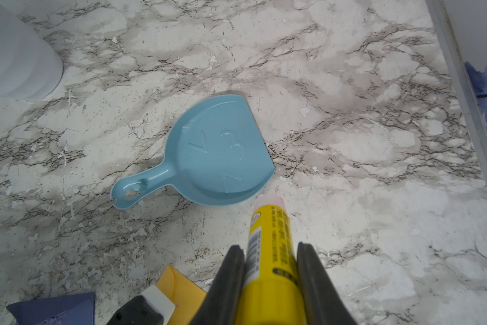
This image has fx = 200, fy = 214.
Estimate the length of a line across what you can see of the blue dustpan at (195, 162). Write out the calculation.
Real size ≈ 20.8 cm
Opposite edges: (111, 198), (260, 135)
Size in the image = √((260 - 111)² + (198 - 135)²) = 162 px
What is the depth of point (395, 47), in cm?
30.5
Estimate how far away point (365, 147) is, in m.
0.280
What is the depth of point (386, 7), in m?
0.320
